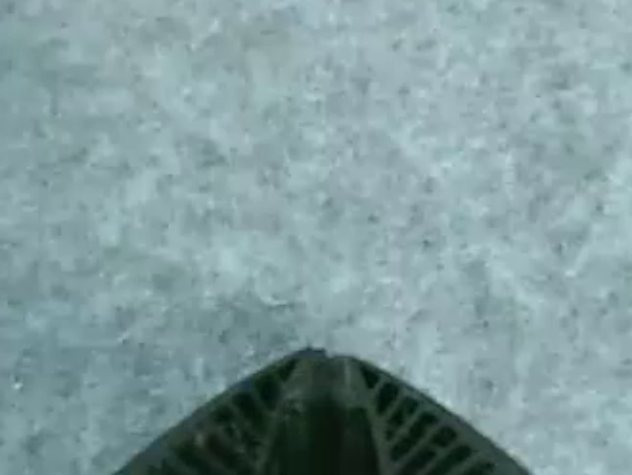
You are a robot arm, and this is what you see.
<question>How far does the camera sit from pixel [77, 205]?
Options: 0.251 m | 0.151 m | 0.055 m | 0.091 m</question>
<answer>0.151 m</answer>
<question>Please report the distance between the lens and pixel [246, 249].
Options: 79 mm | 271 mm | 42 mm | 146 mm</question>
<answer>146 mm</answer>
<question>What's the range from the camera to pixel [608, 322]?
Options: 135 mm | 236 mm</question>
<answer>135 mm</answer>
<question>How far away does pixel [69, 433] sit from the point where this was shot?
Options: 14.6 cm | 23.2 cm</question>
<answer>14.6 cm</answer>
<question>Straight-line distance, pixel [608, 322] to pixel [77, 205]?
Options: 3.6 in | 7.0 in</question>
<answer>3.6 in</answer>
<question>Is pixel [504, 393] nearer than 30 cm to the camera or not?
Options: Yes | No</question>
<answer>Yes</answer>
